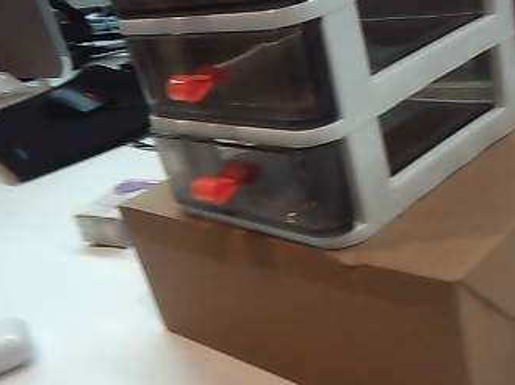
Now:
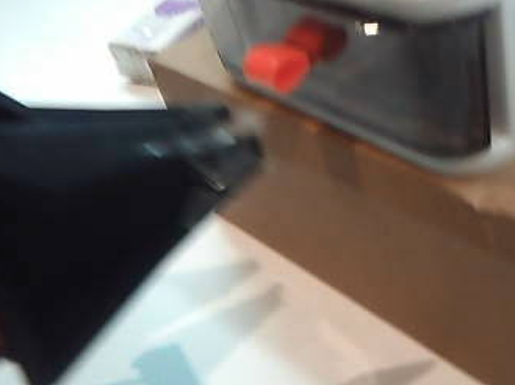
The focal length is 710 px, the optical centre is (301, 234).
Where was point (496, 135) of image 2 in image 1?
[357, 220]
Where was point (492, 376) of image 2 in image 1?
out of view
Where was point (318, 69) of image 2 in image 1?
[241, 189]
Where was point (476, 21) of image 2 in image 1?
[333, 145]
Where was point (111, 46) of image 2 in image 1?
[76, 216]
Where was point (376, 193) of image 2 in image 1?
[285, 272]
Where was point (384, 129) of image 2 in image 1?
[287, 225]
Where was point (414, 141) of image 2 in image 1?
[306, 229]
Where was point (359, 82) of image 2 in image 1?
[269, 195]
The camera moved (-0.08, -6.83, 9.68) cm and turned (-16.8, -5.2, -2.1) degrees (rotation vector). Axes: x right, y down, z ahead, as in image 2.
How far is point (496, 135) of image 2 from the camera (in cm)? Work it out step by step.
Match in image 1: (357, 220)
Lens distortion: small
With the camera's turn undone = (357, 220) rotated by (16.8, 5.2, 2.1) degrees = (432, 6)
Parallax in y = 6 − 135 = -129 px
Pixels from centre = 6 − 234 = -228 px
Depth = (focal length × move down − pixels from centre × move ahead) ÷ parallax = (710 × (-6.83) − (-228) × 9.68) ÷ (-129) = (-4849.3 − (-2207.04)) ÷ (-129) = -2642.26 ÷ (-129) = 20.5 cm
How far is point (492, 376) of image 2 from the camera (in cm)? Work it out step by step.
Match in image 1: out of view, so can't triangulate
Depth ≈ 25.4 cm
